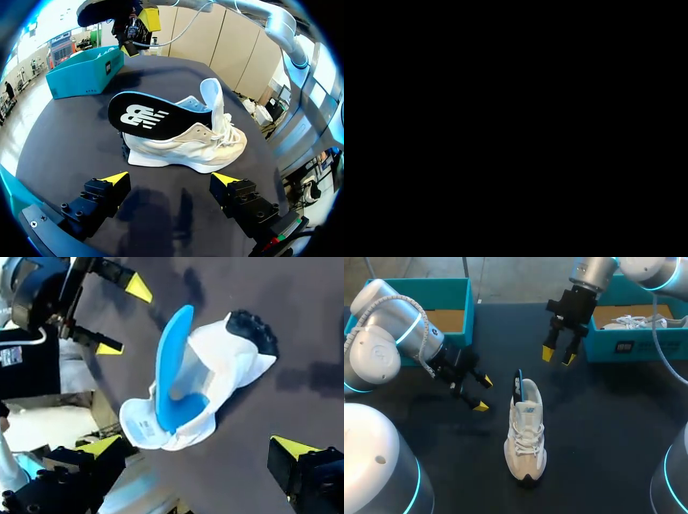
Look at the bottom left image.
camera-to-point at column 224, row 409 distance ... 13.0 inches
Euclidean distance the point at column 224, row 409 to the point at column 121, row 390 ... 13.3 inches
the point at column 196, row 463 camera distance ... 16.7 inches
range to the point at column 82, row 430 ... 114.6 inches
the point at column 247, row 461 depth (from camera) ... 12.7 inches
the point at column 220, row 418 observed depth ... 13.4 inches
